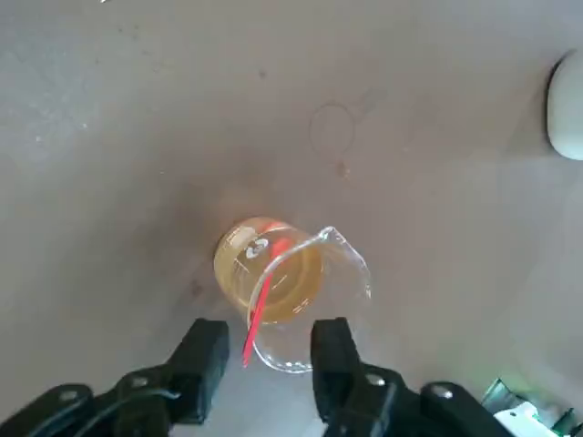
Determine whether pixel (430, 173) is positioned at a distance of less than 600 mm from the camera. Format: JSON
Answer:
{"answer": true}
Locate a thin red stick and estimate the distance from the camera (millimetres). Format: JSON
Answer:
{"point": [260, 305], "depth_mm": 184}
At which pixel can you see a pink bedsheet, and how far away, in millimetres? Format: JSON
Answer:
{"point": null, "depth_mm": null}
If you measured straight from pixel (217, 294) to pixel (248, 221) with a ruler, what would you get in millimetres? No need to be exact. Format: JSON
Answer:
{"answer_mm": 62}
